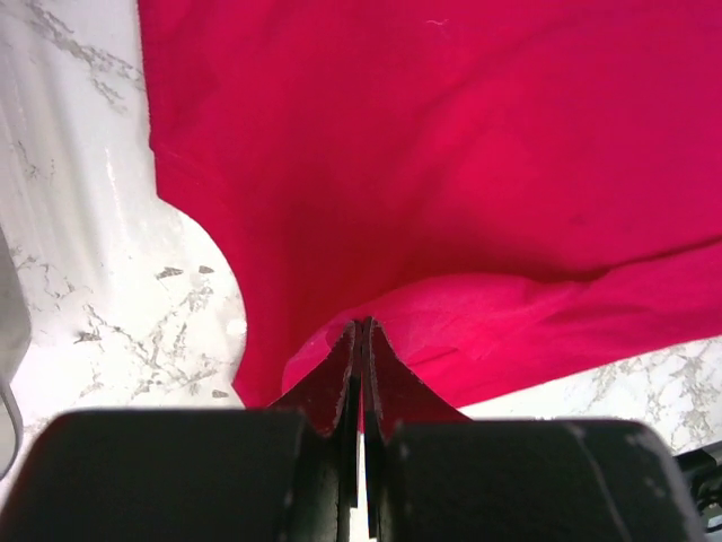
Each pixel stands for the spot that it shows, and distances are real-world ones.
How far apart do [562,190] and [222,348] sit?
240 mm

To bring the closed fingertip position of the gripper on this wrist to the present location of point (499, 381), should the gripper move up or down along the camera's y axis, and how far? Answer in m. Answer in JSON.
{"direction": "down", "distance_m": 0.063}

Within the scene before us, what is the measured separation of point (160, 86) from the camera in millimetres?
210

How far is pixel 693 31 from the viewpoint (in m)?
0.26

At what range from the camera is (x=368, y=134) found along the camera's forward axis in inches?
9.57

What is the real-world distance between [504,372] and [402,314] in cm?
10.4

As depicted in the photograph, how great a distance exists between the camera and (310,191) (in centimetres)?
24.9

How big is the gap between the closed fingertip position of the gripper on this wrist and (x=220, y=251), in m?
0.14

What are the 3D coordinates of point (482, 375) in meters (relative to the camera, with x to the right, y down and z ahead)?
(0.085, 0.076, 0.329)

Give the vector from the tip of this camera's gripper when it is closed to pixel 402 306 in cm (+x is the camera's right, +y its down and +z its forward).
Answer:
(2.4, 0.3, 13.6)

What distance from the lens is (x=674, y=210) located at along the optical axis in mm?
310

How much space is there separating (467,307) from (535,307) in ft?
0.17

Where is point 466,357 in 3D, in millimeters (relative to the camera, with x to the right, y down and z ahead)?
(71, 61, 317)

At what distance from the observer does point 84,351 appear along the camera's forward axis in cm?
26.1

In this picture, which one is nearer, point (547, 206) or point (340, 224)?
point (340, 224)

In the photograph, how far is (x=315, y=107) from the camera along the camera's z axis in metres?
0.23

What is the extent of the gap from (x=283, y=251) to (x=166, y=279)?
69 millimetres

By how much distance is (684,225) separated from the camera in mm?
318

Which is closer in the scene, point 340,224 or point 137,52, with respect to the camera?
point 137,52

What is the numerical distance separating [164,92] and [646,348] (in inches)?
15.26

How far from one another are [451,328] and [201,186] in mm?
179

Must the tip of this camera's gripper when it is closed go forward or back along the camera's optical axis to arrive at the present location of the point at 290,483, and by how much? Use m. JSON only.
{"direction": "back", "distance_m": 0.115}

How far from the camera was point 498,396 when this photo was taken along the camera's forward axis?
34.0 cm

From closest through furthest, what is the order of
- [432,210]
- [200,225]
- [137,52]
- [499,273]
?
[137,52] → [200,225] → [432,210] → [499,273]

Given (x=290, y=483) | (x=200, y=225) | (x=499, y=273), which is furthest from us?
(x=499, y=273)

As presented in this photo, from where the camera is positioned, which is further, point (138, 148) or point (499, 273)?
point (499, 273)

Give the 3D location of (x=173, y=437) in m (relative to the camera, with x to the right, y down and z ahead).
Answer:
(-0.014, 0.012, 0.033)
